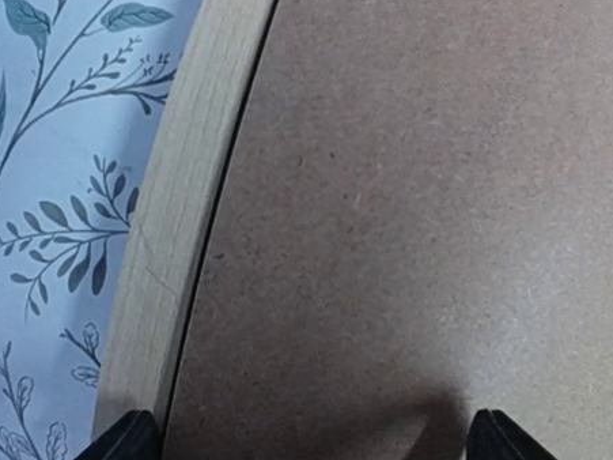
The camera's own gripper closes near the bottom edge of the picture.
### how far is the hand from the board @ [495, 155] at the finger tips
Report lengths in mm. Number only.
81

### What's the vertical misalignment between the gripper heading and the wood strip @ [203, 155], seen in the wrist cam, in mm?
up 52

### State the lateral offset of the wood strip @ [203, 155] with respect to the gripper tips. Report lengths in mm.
left 26

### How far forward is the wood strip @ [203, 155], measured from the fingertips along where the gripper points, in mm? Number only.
37

